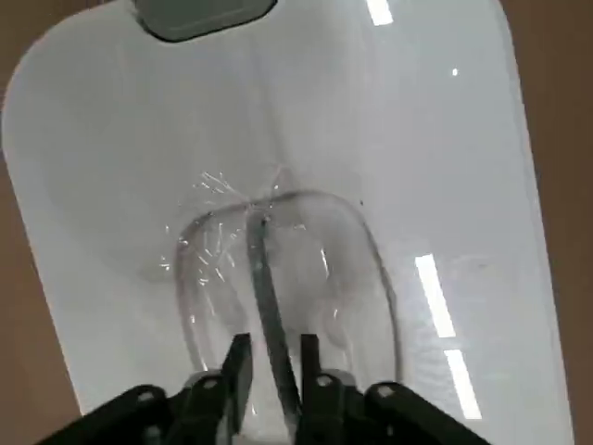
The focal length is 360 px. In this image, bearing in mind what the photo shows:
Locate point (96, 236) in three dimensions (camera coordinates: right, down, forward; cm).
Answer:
(-10.7, 0.7, 19.1)

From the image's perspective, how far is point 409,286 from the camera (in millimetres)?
173

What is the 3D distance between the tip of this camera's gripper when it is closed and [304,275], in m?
0.039

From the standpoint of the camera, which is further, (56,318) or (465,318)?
(56,318)

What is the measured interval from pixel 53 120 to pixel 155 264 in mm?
90

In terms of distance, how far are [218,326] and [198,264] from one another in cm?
3.5

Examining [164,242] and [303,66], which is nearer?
[303,66]

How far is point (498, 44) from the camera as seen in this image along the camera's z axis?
15.3cm

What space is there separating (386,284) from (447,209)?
0.045 metres

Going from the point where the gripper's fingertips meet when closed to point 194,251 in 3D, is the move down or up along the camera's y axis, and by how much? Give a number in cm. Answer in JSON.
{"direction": "up", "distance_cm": 4.0}

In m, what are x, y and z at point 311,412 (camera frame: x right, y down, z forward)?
(0.004, 0.047, 0.090)

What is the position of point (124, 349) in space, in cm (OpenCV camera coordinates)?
(-9.7, 7.0, 19.9)

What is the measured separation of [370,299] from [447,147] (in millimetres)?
80

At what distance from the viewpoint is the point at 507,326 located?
170 millimetres

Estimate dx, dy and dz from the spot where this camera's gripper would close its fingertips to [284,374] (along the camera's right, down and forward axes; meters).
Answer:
(0.003, 0.014, 0.008)

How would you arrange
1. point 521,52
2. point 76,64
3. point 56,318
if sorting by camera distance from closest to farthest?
point 521,52 → point 76,64 → point 56,318

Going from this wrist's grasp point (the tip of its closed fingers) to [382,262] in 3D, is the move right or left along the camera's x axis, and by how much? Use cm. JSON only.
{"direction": "right", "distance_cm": 4.9}

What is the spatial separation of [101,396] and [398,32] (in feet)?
0.816

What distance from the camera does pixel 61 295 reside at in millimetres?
201

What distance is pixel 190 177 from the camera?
0.180m

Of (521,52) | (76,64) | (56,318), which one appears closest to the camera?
(521,52)

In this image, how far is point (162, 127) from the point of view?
178mm

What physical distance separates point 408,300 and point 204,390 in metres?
0.107

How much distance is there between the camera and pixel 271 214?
17.7cm

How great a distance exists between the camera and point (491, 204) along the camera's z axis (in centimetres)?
16.3

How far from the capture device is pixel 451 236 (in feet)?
0.549

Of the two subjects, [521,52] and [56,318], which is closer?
[521,52]
